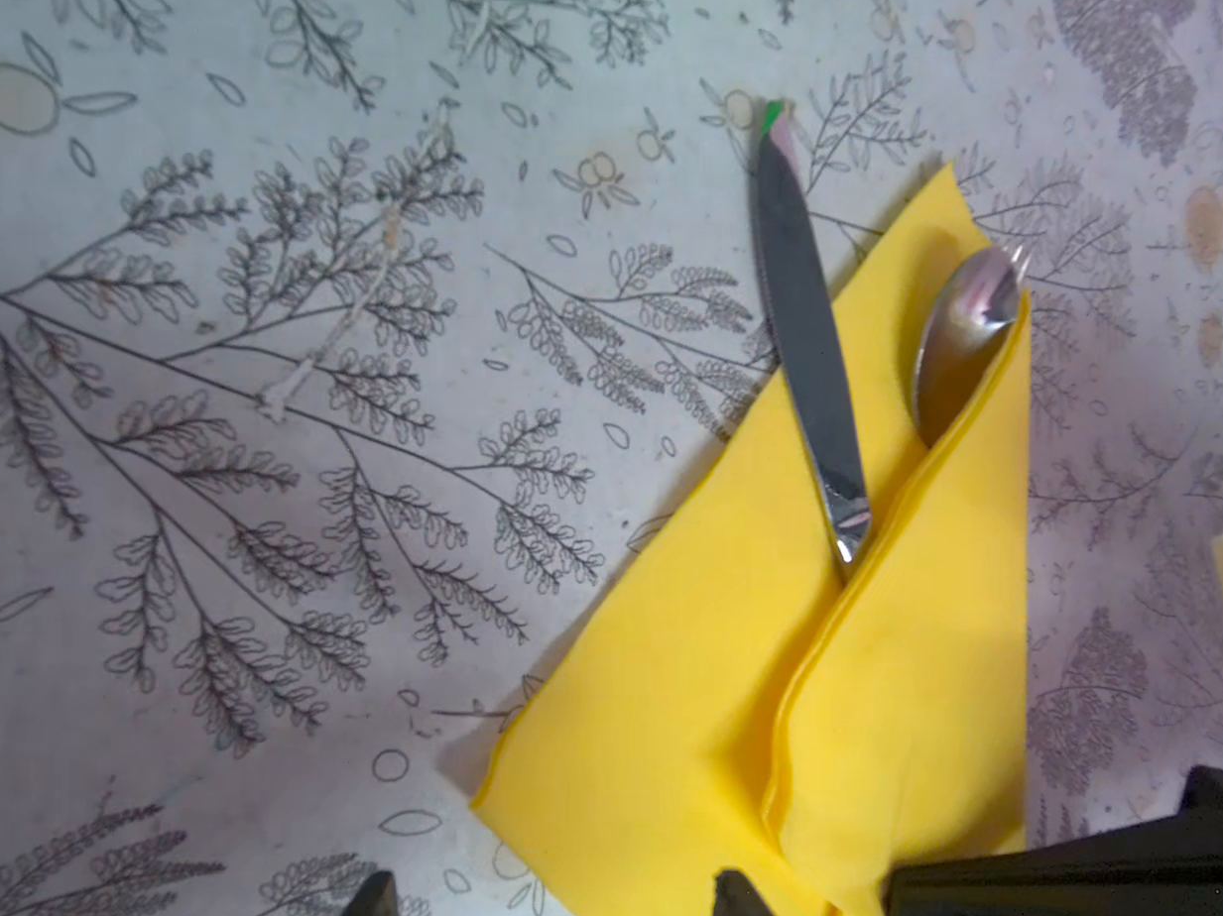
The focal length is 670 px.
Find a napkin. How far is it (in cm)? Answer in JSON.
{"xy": [665, 726], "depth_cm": 14.5}
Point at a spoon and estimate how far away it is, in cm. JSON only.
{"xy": [960, 334], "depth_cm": 17.1}
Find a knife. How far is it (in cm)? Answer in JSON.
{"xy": [803, 334], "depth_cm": 15.9}
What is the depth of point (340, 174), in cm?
11.4
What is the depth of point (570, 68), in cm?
13.3
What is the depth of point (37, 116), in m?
0.10
